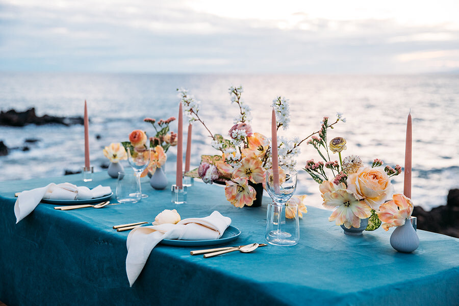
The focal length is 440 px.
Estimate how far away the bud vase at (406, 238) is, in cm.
129.2
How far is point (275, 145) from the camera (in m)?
1.546
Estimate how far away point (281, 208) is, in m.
1.327
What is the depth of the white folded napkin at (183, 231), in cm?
131.5
